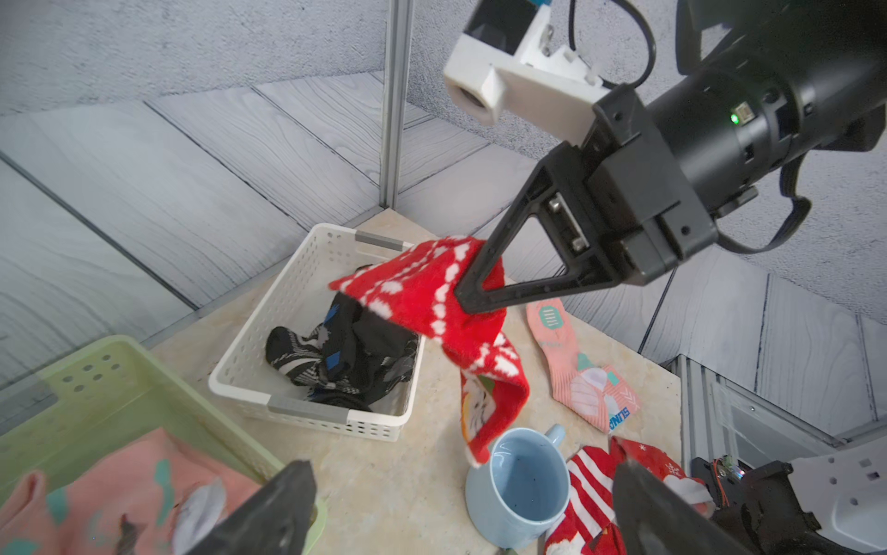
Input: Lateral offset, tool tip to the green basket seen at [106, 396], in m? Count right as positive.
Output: -0.367
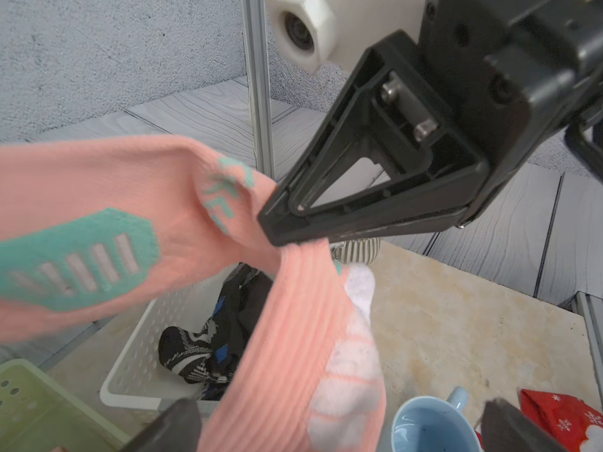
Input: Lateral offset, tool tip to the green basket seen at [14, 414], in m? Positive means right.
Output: -0.348
